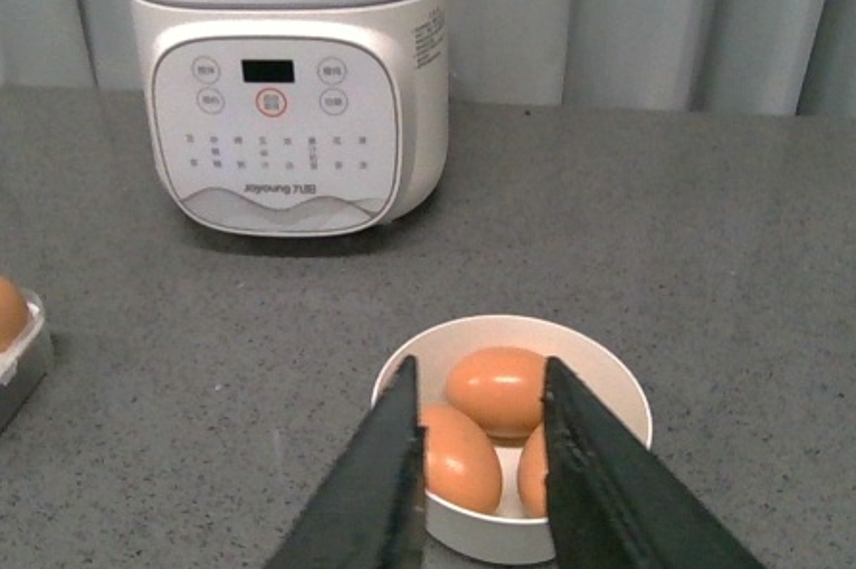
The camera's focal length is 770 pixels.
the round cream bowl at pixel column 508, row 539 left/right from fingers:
right by 0.033m
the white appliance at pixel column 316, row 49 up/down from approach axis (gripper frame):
down by 0.069m
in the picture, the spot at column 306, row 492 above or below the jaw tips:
below
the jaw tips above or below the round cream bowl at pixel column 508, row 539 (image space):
above
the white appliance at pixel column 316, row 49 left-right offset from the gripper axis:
left by 0.056m
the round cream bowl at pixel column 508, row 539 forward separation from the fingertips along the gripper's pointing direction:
0.114m
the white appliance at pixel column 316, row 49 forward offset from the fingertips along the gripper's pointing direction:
0.337m
